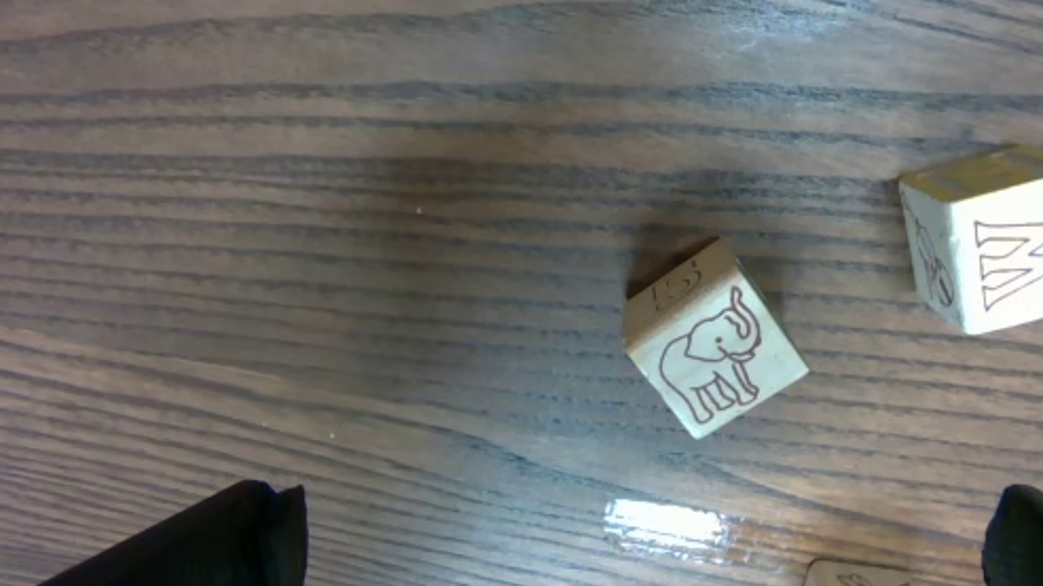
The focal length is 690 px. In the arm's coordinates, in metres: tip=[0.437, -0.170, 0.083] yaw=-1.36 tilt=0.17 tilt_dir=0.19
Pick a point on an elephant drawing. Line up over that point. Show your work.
Elephant drawing: at (705, 356)
Spot straight below the gripper: (615, 333)
Offset right in the image ~ 0.020 m
Offset up in the image ~ 0.002 m
Image right, in the arm's axes = (cos(yaw), sin(yaw)) = (cos(-1.36), sin(-1.36)) = (0.209, -0.978)
Image up, in the arm's axes = (-sin(yaw), cos(yaw)) = (0.978, 0.209)
Move = offset right * image right + offset up * image up = 0.020 * (0.209, -0.978) + 0.002 * (0.978, 0.209) = (0.006, -0.019) m
New position = tip + move = (0.437, -0.170) + (0.006, -0.019) = (0.443, -0.189) m
Distance to move = sqrt(0.006**2 + (-0.019)**2) = 0.01992 m
Lined up before the move (within 0.02 m)? 0.01992 < 0.02, so yes
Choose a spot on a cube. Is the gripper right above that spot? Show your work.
Cube: at (1001, 206)
Spot straight below the gripper: (615, 333)
Offset right in the image ~ 0.078 m
Offset up in the image ~ 0.036 m
Image right, in the arm's axes = (cos(yaw), sin(yaw)) = (cos(-1.36), sin(-1.36)) = (0.209, -0.978)
Image up, in the arm's axes = (-sin(yaw), cos(yaw)) = (0.978, 0.209)
Move = offset right * image right + offset up * image up = 0.078 * (0.209, -0.978) + 0.036 * (0.978, 0.209) = (0.052, -0.069) m
New position = tip + move = (0.437, -0.170) + (0.052, -0.069) = (0.489, -0.239) m
Distance to move = sqrt(0.052**2 + (-0.069)**2) = 0.086 m
Lined up (within 0.02 m)? 0.086 >= 0.02, so no
